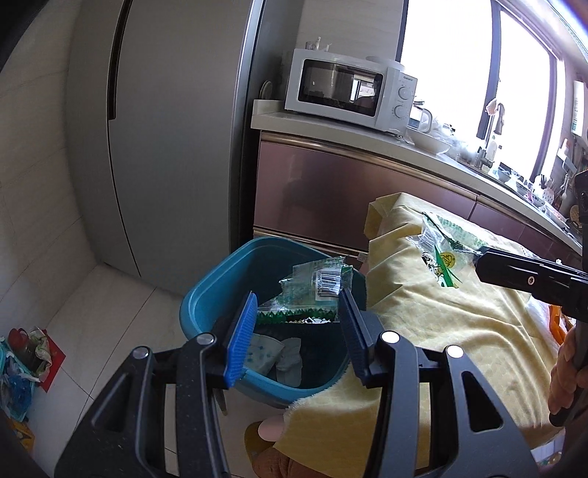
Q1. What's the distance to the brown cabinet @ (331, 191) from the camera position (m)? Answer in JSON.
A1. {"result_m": 0.651}

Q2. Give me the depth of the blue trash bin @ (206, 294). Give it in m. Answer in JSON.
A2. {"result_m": 0.249}

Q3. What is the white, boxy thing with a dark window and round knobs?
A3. A microwave

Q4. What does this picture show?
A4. A gripper with blue-tipped fingers holds a plastic packet over a round blue tub in a kitchen, beside a table with a pale yellow cloth and another black gripper on the right.

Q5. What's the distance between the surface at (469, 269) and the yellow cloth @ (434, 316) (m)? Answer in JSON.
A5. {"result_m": 0.144}

